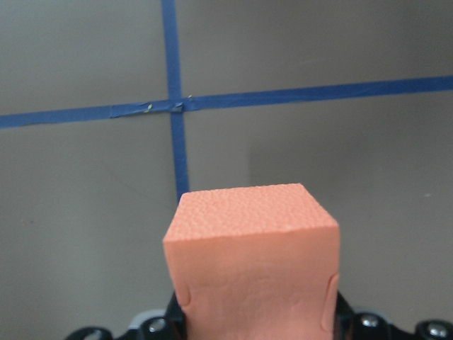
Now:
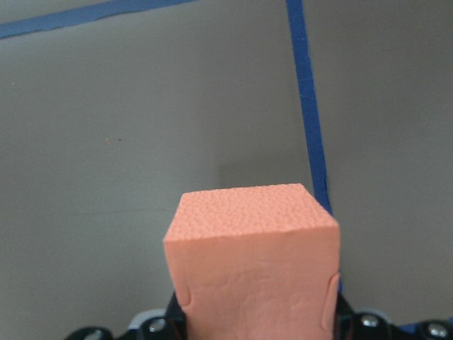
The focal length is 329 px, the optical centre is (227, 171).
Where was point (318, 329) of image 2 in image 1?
moved
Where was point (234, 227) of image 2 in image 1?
moved
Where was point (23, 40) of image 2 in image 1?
out of view
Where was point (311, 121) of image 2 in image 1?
hidden
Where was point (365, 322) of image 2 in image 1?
on the gripper
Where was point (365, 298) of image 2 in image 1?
out of view
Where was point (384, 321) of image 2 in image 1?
on the gripper
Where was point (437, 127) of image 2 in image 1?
hidden
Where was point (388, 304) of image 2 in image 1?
out of view
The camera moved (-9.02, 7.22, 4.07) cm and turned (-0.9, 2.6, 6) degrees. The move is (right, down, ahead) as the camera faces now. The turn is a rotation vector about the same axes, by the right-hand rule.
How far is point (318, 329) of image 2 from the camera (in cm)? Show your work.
Match in image 1: it moved, so can't triangulate
Estimated depth ≈ 12.2 cm
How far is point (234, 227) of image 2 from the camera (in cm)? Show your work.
Match in image 1: it moved, so can't triangulate
Estimated depth ≈ 12.3 cm
